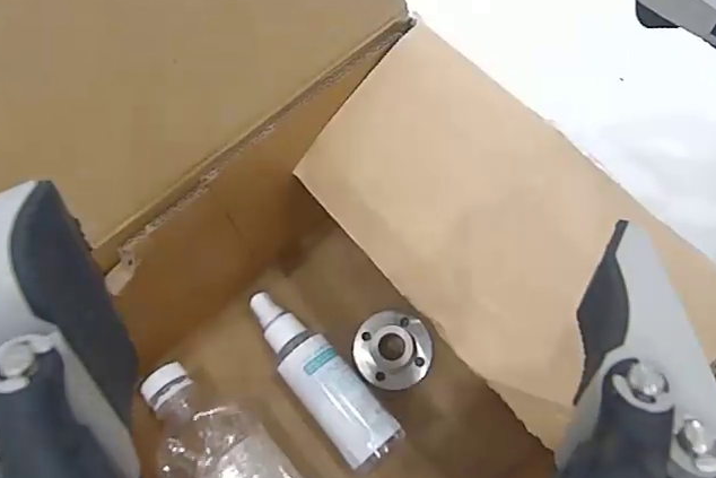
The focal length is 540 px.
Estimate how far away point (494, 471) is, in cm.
34.5
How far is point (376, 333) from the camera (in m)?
0.377
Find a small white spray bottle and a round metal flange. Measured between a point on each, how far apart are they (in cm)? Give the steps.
Small white spray bottle: pixel (326, 384), depth ≈ 35.3 cm
Round metal flange: pixel (391, 352), depth ≈ 37.9 cm
Gap in the image plane ≈ 4.7 cm
Depth gap = 37.9 − 35.3 = 2.6 cm
Distance = √(gap in the image plane² + depth gap²) = √(4.7² + 2.6²) = 5.4 cm
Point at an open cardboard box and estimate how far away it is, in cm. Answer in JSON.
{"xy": [124, 49], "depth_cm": 24.1}
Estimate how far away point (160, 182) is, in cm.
26.8
